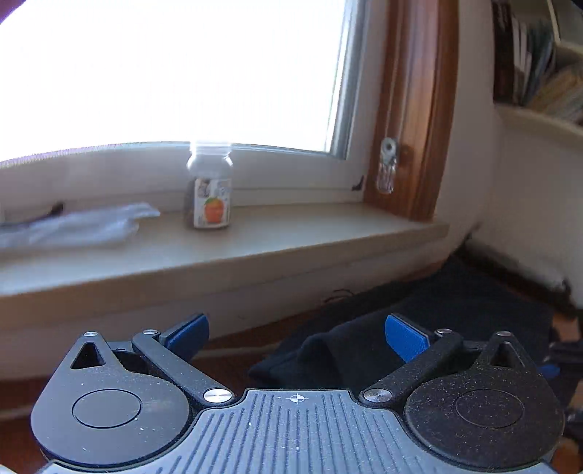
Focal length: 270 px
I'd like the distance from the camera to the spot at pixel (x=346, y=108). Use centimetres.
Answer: 39.4
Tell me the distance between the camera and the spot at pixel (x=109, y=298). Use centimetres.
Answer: 14.2
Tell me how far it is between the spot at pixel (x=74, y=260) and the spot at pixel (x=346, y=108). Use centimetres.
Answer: 41.6
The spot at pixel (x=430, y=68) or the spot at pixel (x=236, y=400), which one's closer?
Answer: spot at pixel (x=236, y=400)
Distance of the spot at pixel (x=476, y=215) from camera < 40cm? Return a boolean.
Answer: false
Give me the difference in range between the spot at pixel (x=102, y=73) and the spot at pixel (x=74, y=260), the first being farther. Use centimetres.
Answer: 4.6
